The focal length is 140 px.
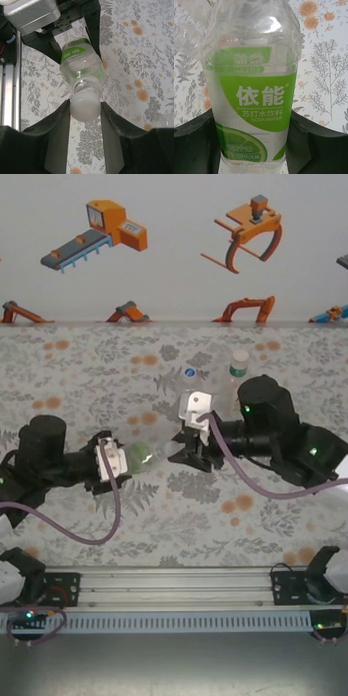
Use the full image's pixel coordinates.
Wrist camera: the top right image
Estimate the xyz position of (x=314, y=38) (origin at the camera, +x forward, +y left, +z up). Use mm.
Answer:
(325, -119, 109)

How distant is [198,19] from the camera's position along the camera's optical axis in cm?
38.6

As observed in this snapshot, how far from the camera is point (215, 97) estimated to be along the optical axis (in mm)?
80

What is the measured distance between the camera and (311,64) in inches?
12.40

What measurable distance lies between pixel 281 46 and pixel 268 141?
60 millimetres

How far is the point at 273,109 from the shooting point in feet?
0.264

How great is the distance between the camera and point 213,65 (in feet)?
0.230

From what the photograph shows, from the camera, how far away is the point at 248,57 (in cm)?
6.8

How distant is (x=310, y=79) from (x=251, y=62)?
0.263 m

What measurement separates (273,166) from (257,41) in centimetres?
9.5

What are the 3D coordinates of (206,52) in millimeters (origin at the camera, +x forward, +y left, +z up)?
(71, 28, 18)

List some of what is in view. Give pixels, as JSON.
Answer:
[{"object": "green-label soda water bottle", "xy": [252, 98]}]

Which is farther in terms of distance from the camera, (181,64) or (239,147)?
(181,64)

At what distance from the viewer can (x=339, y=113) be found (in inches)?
10.93

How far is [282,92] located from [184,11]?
0.598 m

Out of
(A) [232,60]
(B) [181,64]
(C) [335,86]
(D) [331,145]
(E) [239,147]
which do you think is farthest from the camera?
(B) [181,64]

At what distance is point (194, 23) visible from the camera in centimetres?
47.5

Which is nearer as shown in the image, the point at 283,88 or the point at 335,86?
the point at 283,88
